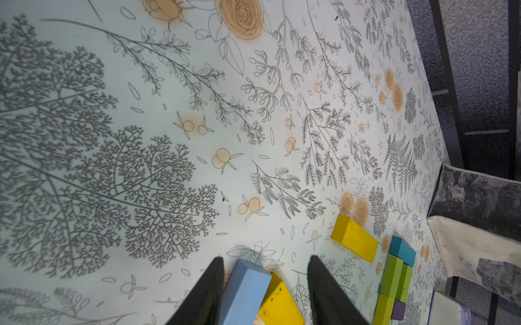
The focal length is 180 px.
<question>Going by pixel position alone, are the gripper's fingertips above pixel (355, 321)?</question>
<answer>Yes</answer>
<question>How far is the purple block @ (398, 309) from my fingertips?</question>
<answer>Approximately 37.3 cm</answer>
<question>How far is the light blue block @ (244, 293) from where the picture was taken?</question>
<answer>Approximately 13.7 cm</answer>
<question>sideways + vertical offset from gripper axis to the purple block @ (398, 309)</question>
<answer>Right 23.4 cm, down 26.9 cm</answer>
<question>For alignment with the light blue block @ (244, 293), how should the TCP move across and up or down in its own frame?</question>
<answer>Left 1.4 cm, down 5.7 cm</answer>
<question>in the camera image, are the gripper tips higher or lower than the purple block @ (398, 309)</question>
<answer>Higher</answer>
